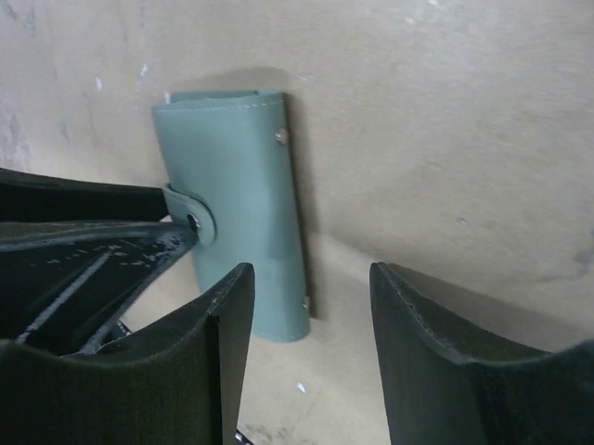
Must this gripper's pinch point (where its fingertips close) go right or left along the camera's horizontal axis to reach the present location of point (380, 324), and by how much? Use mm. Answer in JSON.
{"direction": "right", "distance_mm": 20}

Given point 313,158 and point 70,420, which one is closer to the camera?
point 70,420

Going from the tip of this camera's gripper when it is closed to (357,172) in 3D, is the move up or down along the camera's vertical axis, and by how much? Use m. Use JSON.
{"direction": "up", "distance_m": 0.035}

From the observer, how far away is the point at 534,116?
9.9cm

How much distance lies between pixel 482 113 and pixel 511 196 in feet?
0.079

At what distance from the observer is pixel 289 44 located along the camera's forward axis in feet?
0.465

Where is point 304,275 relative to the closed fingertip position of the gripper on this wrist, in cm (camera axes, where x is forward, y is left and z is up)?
(3.1, 0.2, -0.6)

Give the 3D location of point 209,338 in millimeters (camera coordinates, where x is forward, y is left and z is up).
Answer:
(87, 19, -25)

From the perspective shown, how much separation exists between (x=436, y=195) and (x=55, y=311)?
0.490ft

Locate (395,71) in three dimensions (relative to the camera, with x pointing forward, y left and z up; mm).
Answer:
(119, -29, 45)

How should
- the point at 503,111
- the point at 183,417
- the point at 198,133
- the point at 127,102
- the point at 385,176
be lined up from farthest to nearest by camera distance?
the point at 127,102, the point at 198,133, the point at 385,176, the point at 503,111, the point at 183,417

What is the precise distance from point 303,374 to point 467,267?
0.118 metres

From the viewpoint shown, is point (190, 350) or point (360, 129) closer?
point (190, 350)

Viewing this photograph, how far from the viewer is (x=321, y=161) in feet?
0.494

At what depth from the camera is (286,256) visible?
0.166 metres

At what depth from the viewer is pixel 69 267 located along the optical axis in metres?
0.158

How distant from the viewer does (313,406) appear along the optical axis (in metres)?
0.215

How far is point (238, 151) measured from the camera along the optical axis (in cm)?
15.3

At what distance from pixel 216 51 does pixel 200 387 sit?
5.35 inches

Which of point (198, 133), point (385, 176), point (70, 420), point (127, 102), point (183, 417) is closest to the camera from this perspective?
point (70, 420)

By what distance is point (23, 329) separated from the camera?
15.5cm

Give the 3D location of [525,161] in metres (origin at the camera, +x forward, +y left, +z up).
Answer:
(0.103, -0.060, 0.016)

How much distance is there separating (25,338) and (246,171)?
4.19 inches

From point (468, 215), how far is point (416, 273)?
30 mm

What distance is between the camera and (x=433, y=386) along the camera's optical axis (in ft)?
0.223

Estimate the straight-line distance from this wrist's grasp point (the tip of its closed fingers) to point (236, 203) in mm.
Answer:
42
